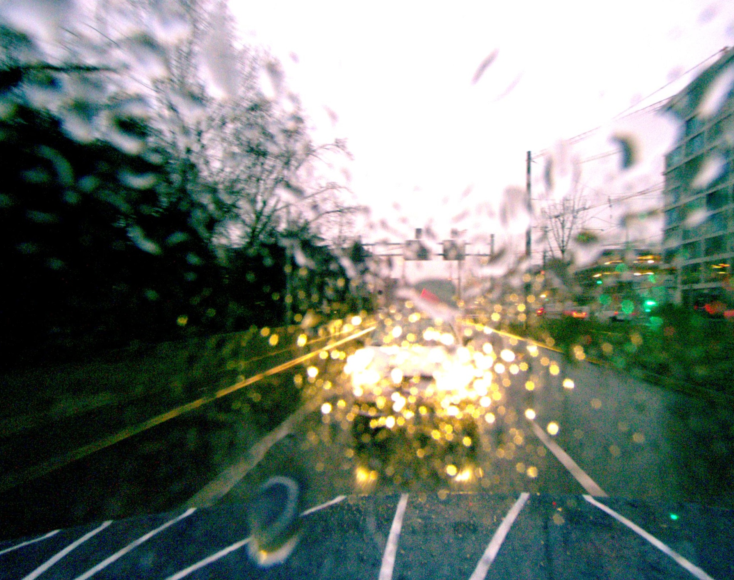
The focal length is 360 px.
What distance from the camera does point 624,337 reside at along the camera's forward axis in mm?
14873

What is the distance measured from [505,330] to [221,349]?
54.9ft

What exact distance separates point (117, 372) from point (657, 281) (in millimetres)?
88729

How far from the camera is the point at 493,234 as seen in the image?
28804 millimetres

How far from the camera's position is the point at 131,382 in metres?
6.00

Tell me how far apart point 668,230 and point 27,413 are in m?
73.3

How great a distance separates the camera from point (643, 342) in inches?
497

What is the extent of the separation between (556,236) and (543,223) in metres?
0.74

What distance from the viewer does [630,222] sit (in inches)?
1096

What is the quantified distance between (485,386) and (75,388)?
640 cm

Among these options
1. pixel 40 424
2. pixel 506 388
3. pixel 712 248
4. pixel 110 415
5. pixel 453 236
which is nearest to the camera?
pixel 40 424

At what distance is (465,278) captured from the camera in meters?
43.9

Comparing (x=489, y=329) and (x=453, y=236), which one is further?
(x=453, y=236)

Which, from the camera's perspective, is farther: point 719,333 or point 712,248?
point 712,248

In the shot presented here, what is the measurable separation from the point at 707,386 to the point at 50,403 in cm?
1014

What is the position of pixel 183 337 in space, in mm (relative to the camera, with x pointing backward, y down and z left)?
(-9517, 1237, 4560)

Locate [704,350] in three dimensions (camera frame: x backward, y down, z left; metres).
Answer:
(-10.34, 1.93, -11.05)

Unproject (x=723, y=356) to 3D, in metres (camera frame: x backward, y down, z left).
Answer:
(-8.95, 1.87, -10.18)

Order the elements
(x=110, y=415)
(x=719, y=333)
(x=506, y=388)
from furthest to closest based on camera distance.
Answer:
(x=719, y=333) > (x=506, y=388) > (x=110, y=415)

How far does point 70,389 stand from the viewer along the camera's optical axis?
16.6 feet

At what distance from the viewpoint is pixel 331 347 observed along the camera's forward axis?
565 inches

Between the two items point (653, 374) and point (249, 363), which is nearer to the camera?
point (653, 374)

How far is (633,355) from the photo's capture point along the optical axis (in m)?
9.68
